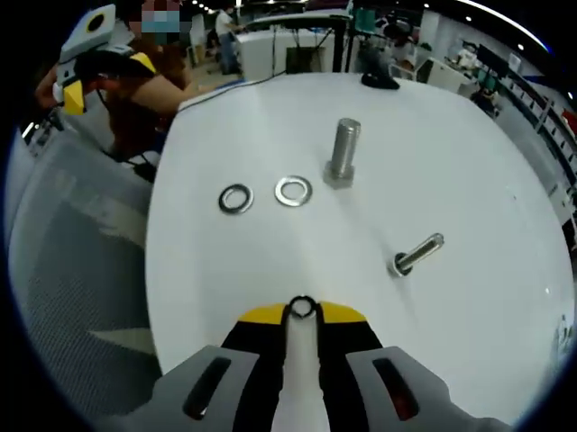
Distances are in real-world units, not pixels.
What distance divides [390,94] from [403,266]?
1.345ft

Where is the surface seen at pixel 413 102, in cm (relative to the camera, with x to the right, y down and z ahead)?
(27.6, -27.6, 32.0)

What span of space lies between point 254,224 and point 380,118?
0.264m

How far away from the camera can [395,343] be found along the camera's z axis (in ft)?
0.360

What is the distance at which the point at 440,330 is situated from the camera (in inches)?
4.26

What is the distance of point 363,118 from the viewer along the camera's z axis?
0.257m

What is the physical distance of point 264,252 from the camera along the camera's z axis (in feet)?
0.499

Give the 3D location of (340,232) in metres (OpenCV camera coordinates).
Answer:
(0.038, 0.011, 0.160)

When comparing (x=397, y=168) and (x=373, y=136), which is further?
(x=373, y=136)

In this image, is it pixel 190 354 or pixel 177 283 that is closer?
pixel 190 354

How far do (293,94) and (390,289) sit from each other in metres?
0.343

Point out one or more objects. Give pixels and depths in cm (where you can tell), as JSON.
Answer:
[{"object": "small bolt", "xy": [416, 256], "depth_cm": 10.9}, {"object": "small washer", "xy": [301, 308], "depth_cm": 12.9}, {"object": "tabletop", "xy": [477, 172]}]

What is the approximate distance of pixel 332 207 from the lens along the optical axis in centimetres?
17.3

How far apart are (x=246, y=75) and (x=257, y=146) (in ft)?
6.667

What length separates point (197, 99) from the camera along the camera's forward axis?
0.327m

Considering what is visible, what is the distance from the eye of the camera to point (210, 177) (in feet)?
0.645

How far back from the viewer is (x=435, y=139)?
0.241m
